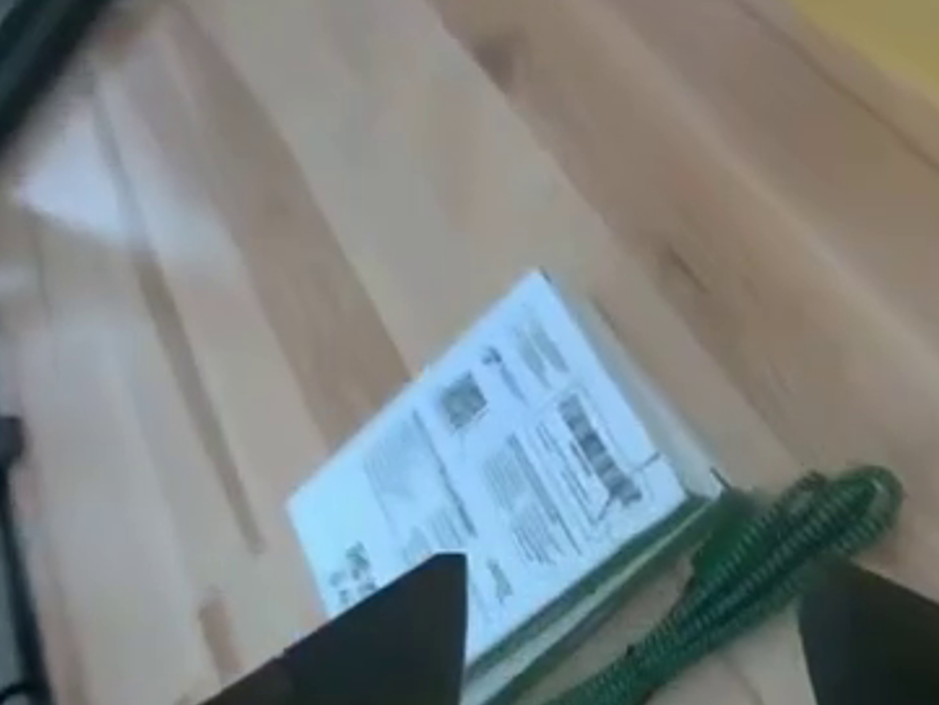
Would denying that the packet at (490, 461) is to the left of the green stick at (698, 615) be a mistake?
yes
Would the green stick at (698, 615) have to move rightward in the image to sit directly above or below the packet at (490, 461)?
no
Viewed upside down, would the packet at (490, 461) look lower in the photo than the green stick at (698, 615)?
yes
